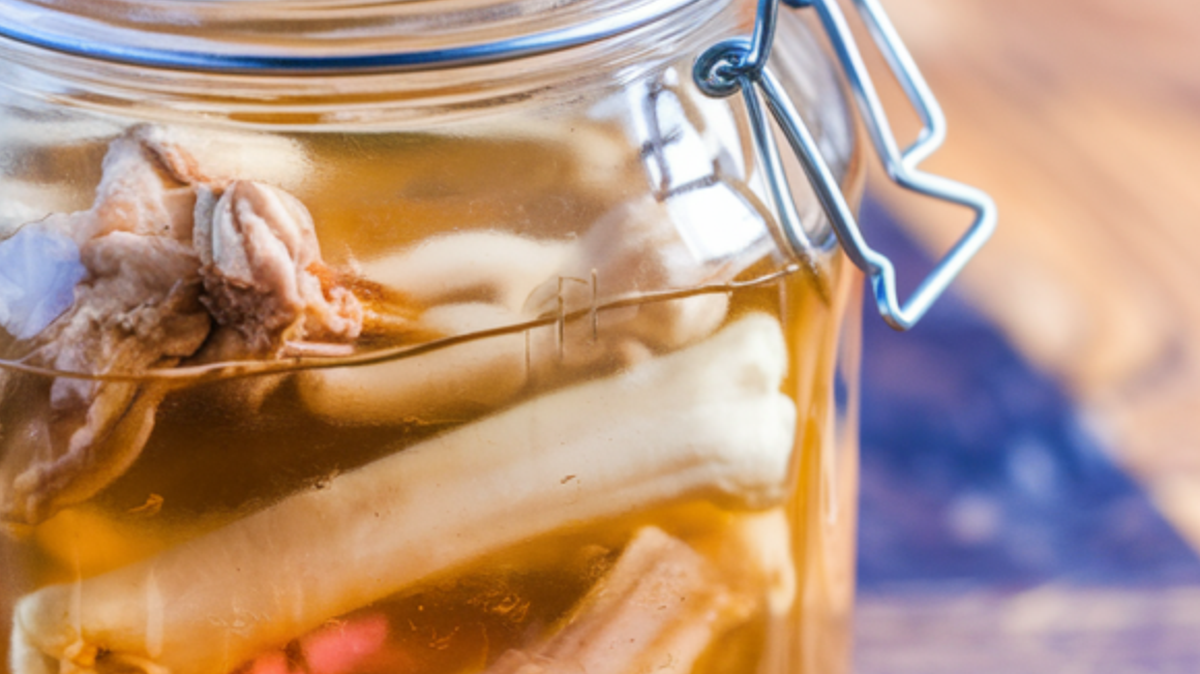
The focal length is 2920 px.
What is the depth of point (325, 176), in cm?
28.1
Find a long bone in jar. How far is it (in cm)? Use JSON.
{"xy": [406, 530], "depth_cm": 28.0}
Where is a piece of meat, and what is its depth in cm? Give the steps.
Position in the image: (158, 311)
Opposite edges: (1, 517), (276, 189)
Apparent size = sqrt((276 - 1)^2 + (517 - 189)^2) = 428 px
Actual size ≈ 4.1 cm
Distance from the camera = focal length * actual size / apparent size = 2920 * 4.1 / 428 = 28.0 cm
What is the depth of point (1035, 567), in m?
0.403
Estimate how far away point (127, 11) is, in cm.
28.0
